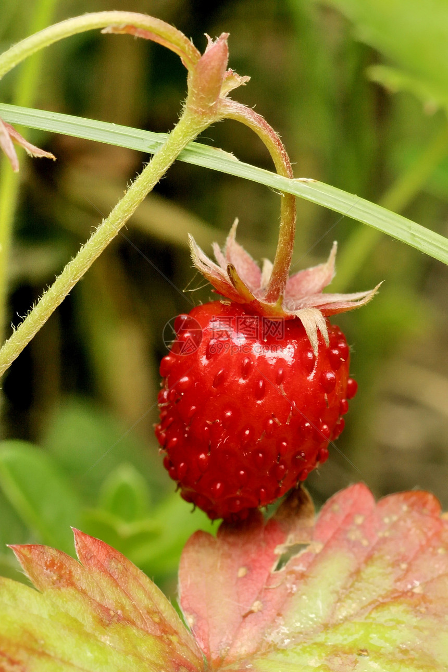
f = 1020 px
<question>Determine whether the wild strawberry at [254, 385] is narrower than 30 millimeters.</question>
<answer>yep</answer>
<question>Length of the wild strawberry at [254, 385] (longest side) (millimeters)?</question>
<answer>20 millimeters</answer>
